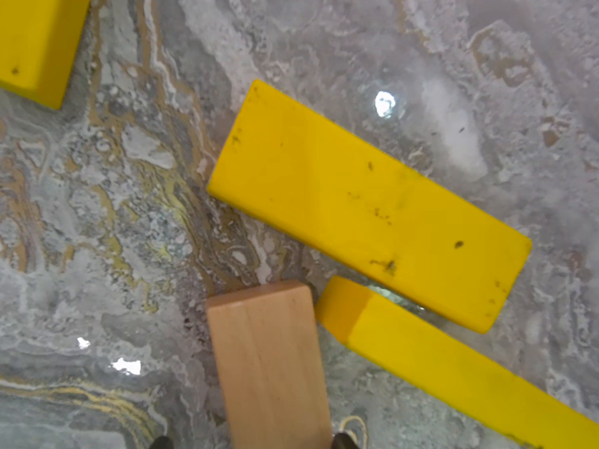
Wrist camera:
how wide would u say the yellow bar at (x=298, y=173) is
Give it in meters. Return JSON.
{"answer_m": 0.029}
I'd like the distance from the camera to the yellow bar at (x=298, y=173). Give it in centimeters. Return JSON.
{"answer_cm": 8.7}
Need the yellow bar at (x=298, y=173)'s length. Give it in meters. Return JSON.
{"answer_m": 0.089}
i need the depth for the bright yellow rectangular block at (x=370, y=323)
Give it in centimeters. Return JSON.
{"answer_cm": 7.8}
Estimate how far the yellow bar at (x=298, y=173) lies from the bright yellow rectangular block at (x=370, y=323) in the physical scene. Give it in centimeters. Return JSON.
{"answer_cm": 4.0}
